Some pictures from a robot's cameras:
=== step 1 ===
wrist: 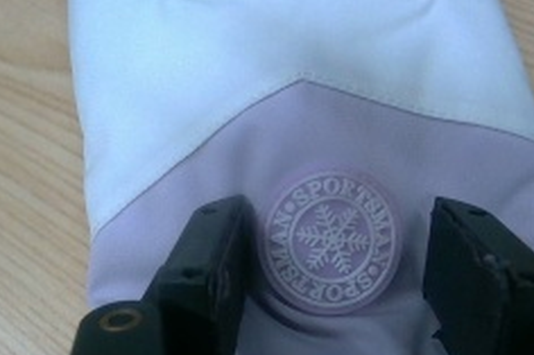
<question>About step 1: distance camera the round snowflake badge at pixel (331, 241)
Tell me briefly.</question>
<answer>The z-distance from the camera to the round snowflake badge at pixel (331, 241) is 9.8 cm.</answer>
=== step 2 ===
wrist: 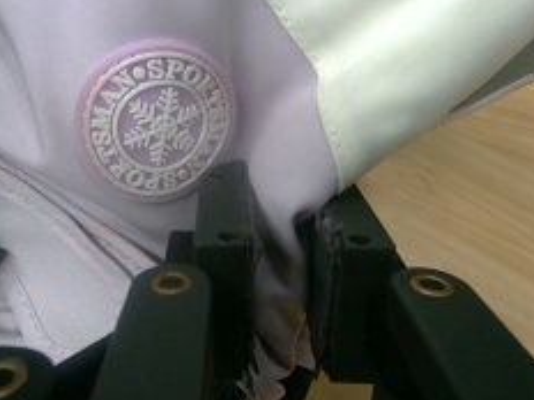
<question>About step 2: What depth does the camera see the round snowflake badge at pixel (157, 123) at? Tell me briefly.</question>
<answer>The range from the camera to the round snowflake badge at pixel (157, 123) is 8.9 cm.</answer>
